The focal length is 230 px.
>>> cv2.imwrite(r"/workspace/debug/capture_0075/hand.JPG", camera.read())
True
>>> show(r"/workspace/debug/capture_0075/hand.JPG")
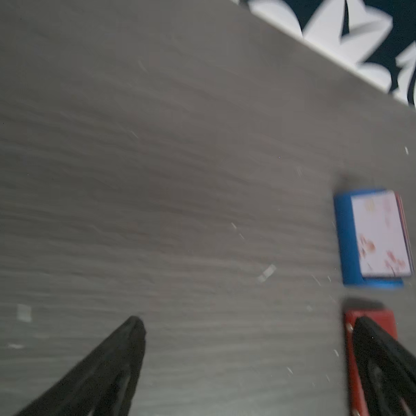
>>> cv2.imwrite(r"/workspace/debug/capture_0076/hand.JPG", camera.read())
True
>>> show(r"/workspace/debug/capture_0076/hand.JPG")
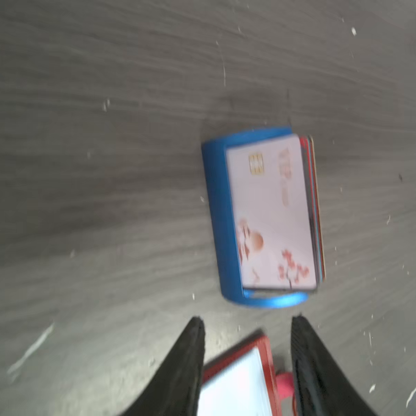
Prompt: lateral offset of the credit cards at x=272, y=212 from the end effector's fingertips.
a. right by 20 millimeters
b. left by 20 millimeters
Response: a. right by 20 millimeters

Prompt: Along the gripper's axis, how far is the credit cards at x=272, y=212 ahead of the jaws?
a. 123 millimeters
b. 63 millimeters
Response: b. 63 millimeters

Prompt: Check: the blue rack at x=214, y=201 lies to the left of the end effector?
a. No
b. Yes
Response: b. Yes

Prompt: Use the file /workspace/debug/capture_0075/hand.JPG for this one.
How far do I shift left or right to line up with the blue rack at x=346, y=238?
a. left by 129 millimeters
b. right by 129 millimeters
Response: b. right by 129 millimeters

